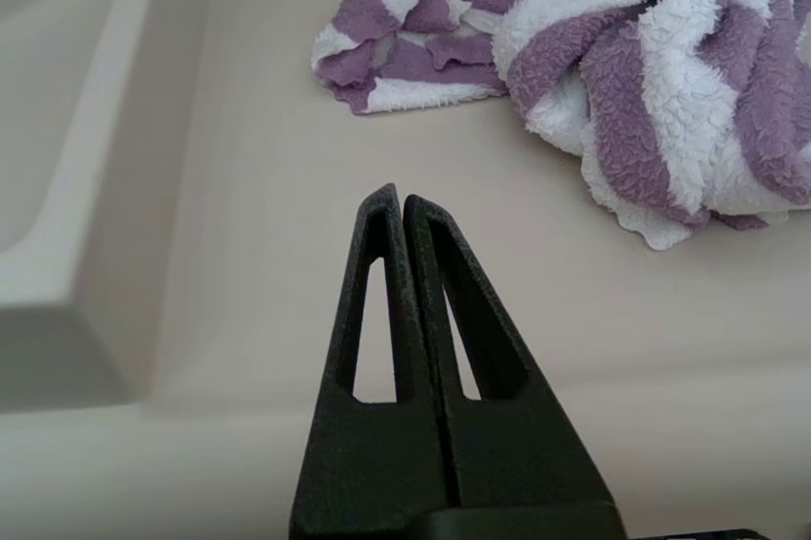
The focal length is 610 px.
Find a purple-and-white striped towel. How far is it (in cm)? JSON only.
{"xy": [636, 45], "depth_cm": 20.3}
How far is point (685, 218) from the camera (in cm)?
20.4
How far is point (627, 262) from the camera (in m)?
0.226
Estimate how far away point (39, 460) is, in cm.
18.2
